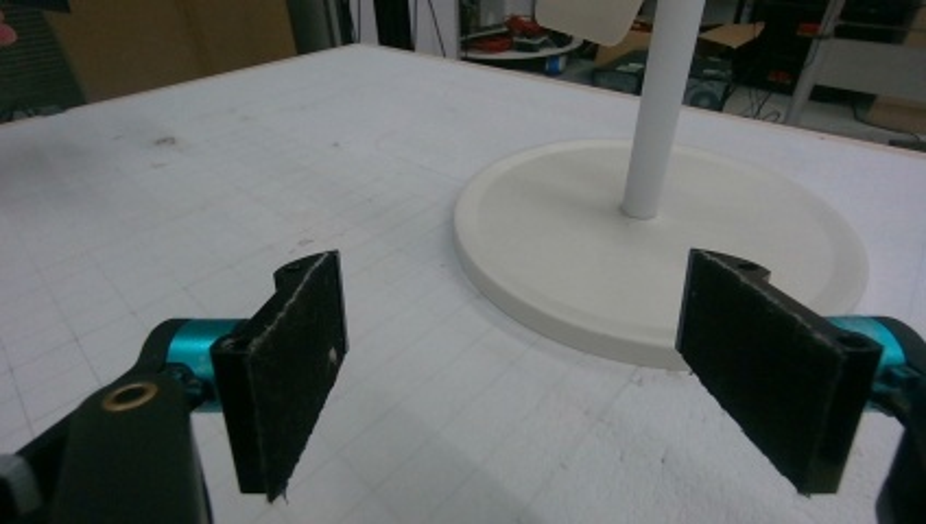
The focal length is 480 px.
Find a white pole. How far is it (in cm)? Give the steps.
Pixel: (675, 22)
Edges: (641, 103), (678, 111)
Apparent span = √((678 − 641)² + (111 − 103)²) = 38 px
Real span ≈ 1.7 cm
Distance = focal length × real span / apparent span = 480 × 1.7 / 38 = 21.5 cm
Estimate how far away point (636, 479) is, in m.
0.15
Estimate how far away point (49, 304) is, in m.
0.23
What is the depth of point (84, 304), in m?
0.23
